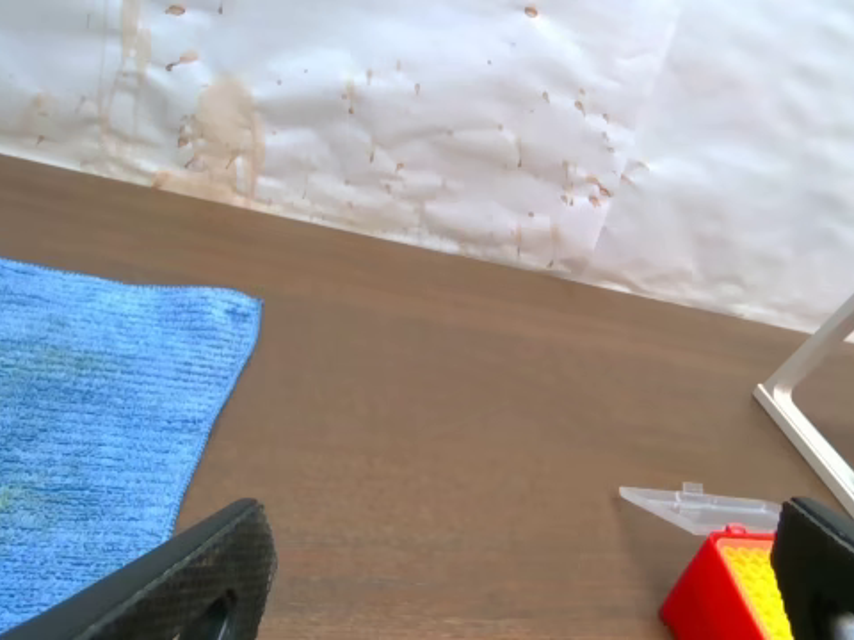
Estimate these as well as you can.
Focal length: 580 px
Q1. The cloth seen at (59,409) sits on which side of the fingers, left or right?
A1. To center on the cloth seen at (59,409), the arm must translate left.

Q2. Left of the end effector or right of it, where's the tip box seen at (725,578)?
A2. Aligning the TCP with the tip box seen at (725,578) requires a shift to the right.

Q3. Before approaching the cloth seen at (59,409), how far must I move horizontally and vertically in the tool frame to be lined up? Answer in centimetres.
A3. In the gripper's frame, pointing the fingers straight at the cloth seen at (59,409) calls for a shift of 24.4 centimetres left and 9.8 centimetres down.

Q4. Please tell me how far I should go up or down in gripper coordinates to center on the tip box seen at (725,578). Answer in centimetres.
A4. In the gripper's frame, the vertical correction needed to align with the tip box seen at (725,578) is 16.6 centimetres down.

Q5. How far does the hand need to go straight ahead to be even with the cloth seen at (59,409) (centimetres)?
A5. Along the gripper's pointing direction, the cloth seen at (59,409) lies ahead of the fingertips by 15.8 centimetres.

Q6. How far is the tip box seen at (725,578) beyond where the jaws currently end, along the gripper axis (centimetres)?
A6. Only counting the approach direction, the tip box seen at (725,578) is forward of the fingertip plane by 13.3 centimetres.

